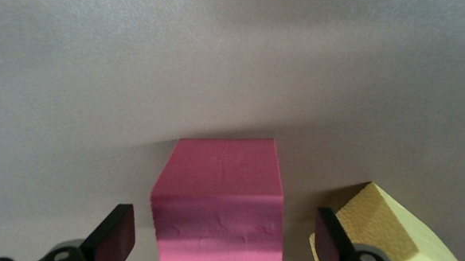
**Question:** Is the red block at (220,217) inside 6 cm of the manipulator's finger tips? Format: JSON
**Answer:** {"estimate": true}

